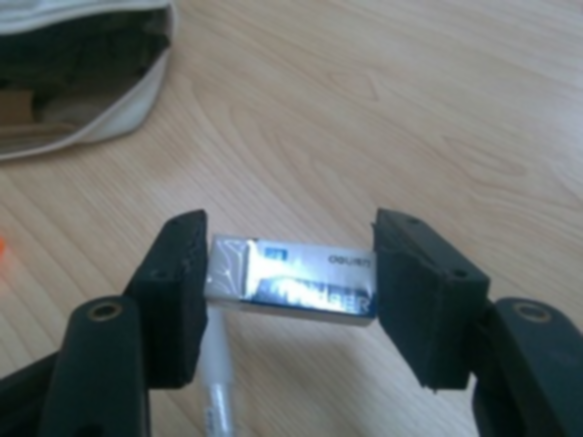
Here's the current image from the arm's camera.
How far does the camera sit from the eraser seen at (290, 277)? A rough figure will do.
0.09 m
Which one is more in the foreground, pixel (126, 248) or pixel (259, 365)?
Pixel (259, 365)
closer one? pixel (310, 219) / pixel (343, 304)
Pixel (343, 304)
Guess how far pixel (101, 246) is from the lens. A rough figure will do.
0.17 m
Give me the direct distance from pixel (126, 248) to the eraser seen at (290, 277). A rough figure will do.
0.11 m
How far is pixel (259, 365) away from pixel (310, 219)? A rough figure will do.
0.06 m
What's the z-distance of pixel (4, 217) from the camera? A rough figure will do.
0.17 m
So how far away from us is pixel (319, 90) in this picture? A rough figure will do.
0.21 m
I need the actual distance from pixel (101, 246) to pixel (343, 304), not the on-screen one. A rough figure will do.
0.12 m
